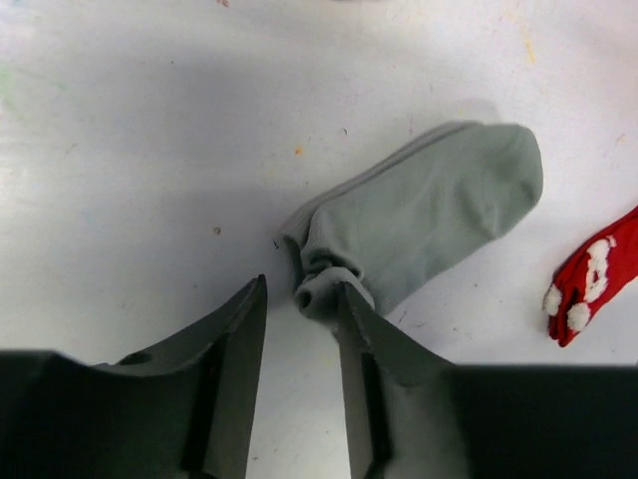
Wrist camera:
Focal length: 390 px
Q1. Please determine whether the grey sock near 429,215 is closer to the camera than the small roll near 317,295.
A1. no

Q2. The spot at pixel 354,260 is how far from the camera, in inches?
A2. It's 7 inches away.

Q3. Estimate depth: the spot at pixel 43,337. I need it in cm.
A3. The depth is 13 centimetres.

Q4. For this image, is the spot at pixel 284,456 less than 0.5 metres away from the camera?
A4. yes

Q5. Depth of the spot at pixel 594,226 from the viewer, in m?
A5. I'd estimate 0.31 metres.

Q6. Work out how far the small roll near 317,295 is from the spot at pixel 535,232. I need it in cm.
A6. ~19 centimetres

